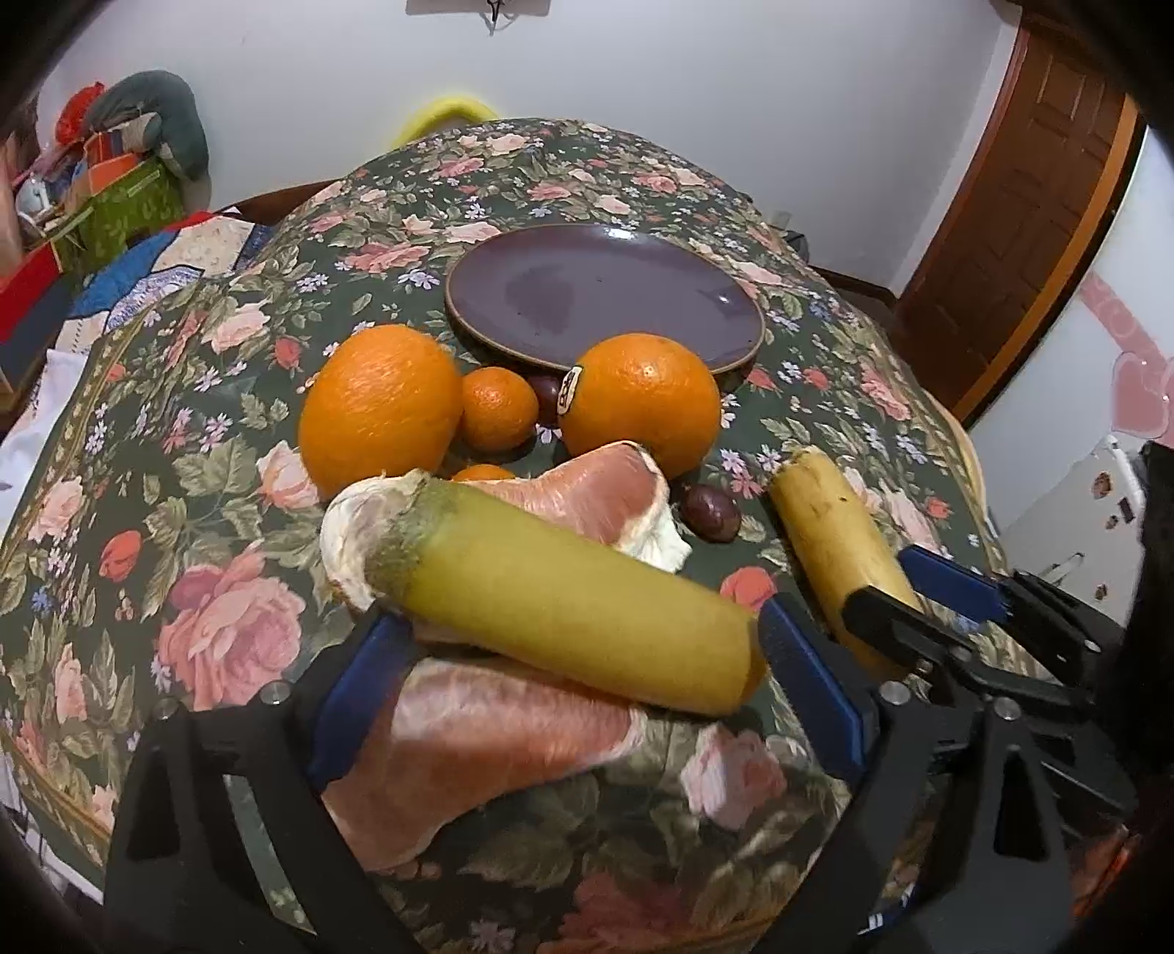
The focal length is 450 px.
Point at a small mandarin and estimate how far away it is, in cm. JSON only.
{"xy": [500, 408], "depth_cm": 17.6}
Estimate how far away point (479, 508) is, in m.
0.105
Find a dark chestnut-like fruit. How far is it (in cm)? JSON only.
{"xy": [709, 511], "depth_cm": 17.1}
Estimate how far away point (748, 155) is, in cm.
127.5
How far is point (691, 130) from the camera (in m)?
1.183
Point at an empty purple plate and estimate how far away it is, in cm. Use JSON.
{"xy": [602, 294], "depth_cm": 27.8}
